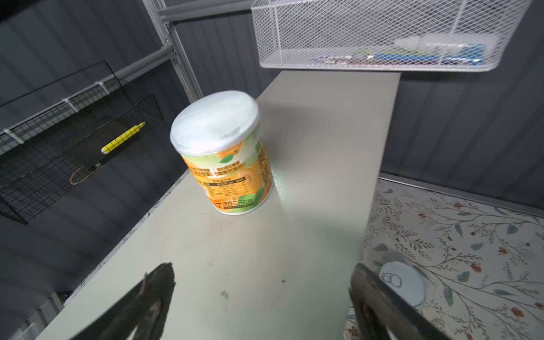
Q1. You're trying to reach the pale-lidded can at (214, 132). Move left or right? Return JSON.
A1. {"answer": "left"}

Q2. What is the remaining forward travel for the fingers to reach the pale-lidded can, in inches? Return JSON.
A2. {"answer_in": 3}

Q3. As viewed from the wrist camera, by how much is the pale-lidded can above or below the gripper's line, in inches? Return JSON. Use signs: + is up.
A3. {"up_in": 2}

